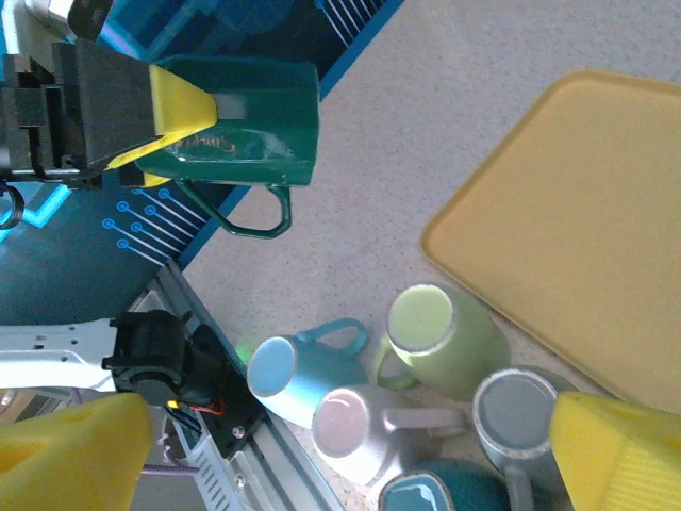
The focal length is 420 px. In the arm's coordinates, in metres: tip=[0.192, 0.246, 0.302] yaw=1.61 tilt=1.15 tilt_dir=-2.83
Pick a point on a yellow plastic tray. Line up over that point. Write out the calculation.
Yellow plastic tray: at (561, 233)
Going straight down, the gripper lands at: (559, 506)
Gap right in the image: about 0.065 m
Gap up in the image: about 0.216 m
Image right, in the arm's axes = (cos(yaw), sin(yaw)) = (cos(1.61), sin(1.61)) = (-0.039, 0.999)
Image up, in the arm's axes = (-sin(yaw), cos(yaw)) = (-0.999, -0.039)
Move = gap right * image right + gap up * image up = 0.065 * (-0.039, 0.999) + 0.216 * (-0.999, -0.039) = (-0.218, 0.057) m
Goal = tip + move = (0.192, 0.246) + (-0.218, 0.057) = (-0.026, 0.303) m
Length of the move = sqrt((-0.218)^2 + 0.057^2) = 0.225 m
Already lined up (within 0.02 m)? 0.225 >= 0.02, so no
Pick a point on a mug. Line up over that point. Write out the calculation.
Mug: at (443, 334)
Going straight down, the gripper lands at: (559, 506)
Gap right in the image: about -0.033 m
Gap up in the image: about 0.101 m
Image right, in the arm's axes = (cos(yaw), sin(yaw)) = (cos(1.61), sin(1.61)) = (-0.039, 0.999)
Image up, in the arm's axes = (-sin(yaw), cos(yaw)) = (-0.999, -0.039)
Move = gap right * image right + gap up * image up = -0.033 * (-0.039, 0.999) + 0.101 * (-0.999, -0.039) = (-0.100, -0.037) m
Goal = tip + move = (0.192, 0.246) + (-0.100, -0.037) = (0.092, 0.209) m
Length of the move = sqrt((-0.100)^2 + (-0.037)^2) = 0.107 m
Already lined up (within 0.02 m)? 0.107 >= 0.02, so no
